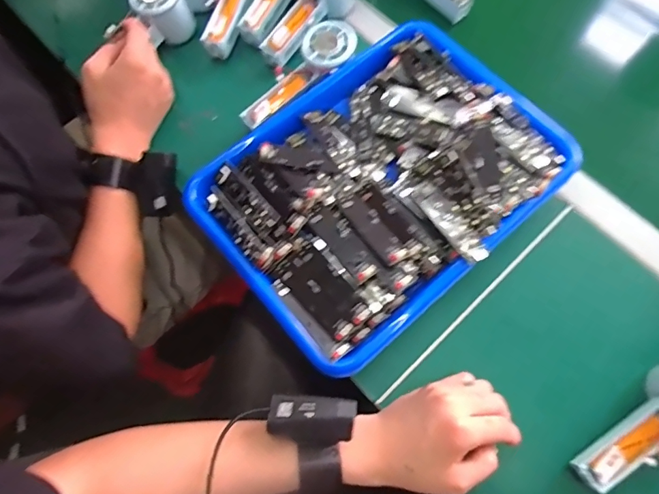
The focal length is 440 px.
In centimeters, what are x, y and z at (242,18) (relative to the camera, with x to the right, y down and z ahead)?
(-10.4, -28.1, 55.4)

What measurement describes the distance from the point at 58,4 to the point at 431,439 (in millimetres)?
697

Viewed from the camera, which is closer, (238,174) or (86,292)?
(86,292)

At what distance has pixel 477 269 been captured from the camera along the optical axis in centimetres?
45.3

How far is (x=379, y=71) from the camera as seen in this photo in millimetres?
494

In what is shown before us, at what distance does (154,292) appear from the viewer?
62.9 centimetres

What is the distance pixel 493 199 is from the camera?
0.398m

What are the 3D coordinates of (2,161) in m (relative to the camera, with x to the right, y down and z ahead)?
(-0.220, -0.058, 0.314)

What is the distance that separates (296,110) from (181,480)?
0.360 m

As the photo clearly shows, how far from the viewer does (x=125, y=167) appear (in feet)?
1.586

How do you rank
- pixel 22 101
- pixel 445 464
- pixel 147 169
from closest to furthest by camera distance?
1. pixel 445 464
2. pixel 22 101
3. pixel 147 169

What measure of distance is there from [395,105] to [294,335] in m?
0.265

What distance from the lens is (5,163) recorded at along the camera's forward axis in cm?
31.5

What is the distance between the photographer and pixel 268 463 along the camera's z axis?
357mm

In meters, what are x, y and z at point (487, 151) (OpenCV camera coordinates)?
(0.154, -0.092, 0.418)

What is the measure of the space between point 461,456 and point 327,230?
224 mm

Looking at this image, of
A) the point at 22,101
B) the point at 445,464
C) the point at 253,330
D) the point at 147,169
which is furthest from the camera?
the point at 253,330

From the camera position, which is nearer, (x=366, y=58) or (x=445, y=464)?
(x=445, y=464)

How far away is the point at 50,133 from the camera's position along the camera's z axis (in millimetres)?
396

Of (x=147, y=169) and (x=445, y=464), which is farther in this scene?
(x=147, y=169)

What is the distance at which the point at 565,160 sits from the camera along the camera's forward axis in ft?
1.375

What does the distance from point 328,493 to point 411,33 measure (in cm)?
47.9

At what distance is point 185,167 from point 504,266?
0.378 metres
